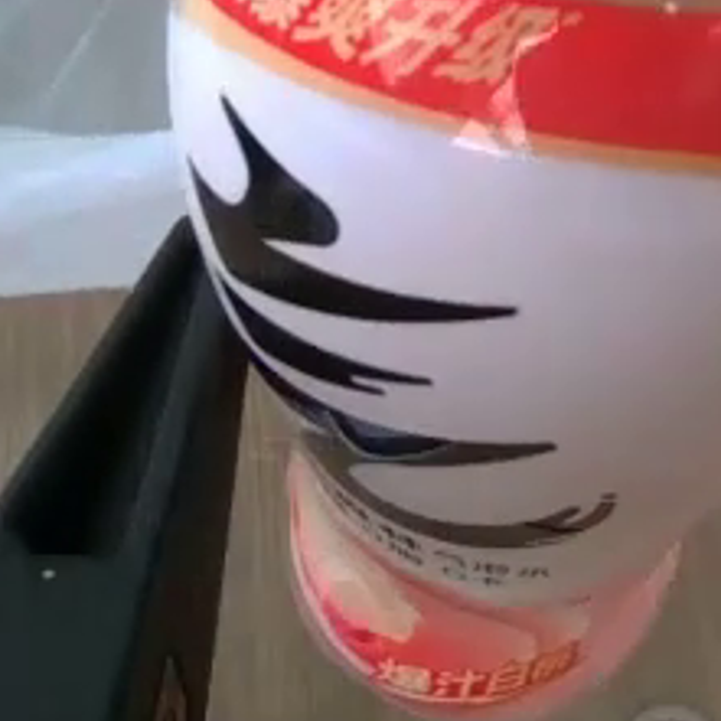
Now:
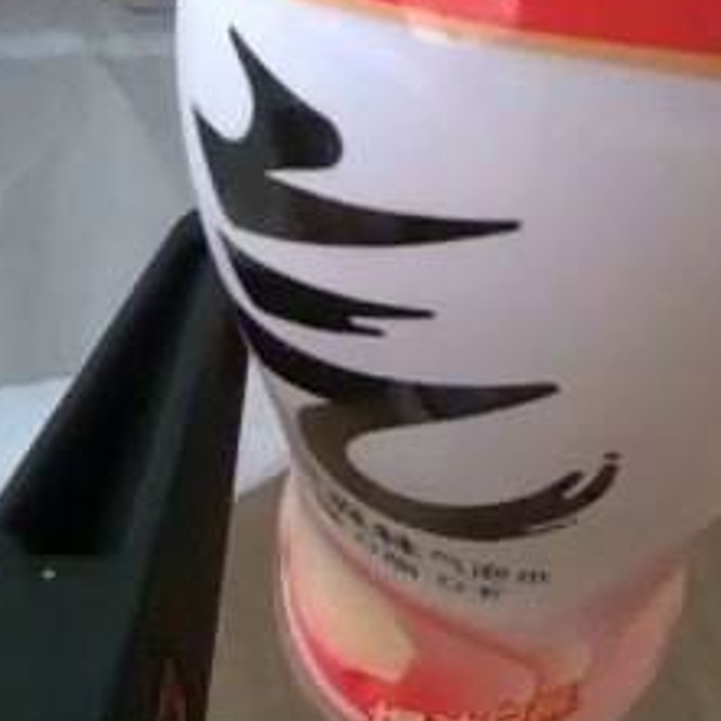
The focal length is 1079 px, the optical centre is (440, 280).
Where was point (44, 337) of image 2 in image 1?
[143, 117]
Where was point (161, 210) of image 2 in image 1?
hidden
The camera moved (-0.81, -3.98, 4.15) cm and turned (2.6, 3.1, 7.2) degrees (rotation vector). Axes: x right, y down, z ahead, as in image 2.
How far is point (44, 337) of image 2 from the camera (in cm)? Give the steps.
In image 1: (143, 117)
Lens distortion: small
Corrected for the turn = (143, 117) rotated by (-2.6, -3.1, -7.2) degrees = (66, 207)
Parallax in y = 207 − 337 = -130 px
Pixels from centre = 207 − 280 = -73 px
Depth = (focal length × move down − pixels from centre × move ahead) / parallax = (1079 × (-3.98) − (-73) × 4.15) / (-130) = (-4294.42 − (-302.95)) / (-130) = -3991.47 / (-130) = 30.7 cm
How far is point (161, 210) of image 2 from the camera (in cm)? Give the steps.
In image 1: hidden, so can't triangulate
Estimated depth ≈ 35.8 cm
